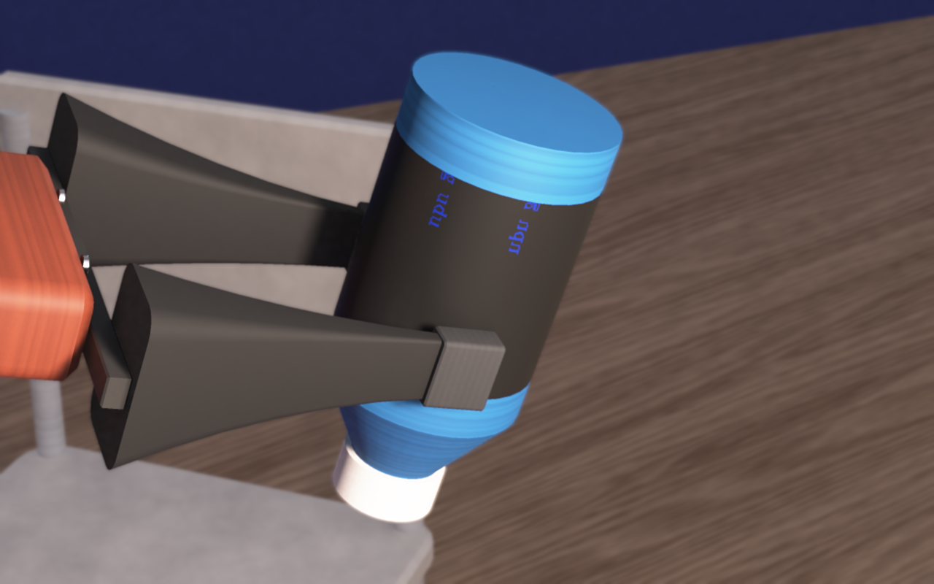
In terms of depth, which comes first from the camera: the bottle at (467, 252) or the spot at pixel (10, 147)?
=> The bottle at (467, 252).
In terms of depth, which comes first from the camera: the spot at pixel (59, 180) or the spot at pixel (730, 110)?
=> The spot at pixel (59, 180).
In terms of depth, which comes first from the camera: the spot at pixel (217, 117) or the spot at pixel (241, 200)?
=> The spot at pixel (241, 200).
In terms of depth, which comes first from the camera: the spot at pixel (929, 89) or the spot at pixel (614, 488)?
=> The spot at pixel (614, 488).
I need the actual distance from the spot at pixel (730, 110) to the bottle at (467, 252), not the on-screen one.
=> 3.62 m.
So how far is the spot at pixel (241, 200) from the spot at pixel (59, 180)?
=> 0.05 m.
